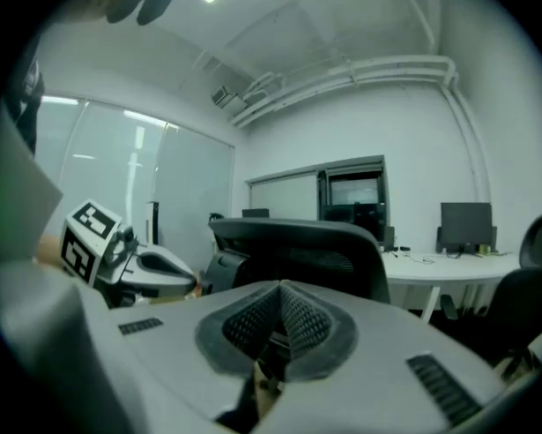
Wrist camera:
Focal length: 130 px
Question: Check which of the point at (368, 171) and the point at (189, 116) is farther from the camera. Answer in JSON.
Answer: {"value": "point at (189, 116)"}

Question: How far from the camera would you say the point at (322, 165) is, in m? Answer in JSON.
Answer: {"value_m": 1.67}

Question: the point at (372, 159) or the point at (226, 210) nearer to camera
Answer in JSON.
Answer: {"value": "point at (372, 159)"}

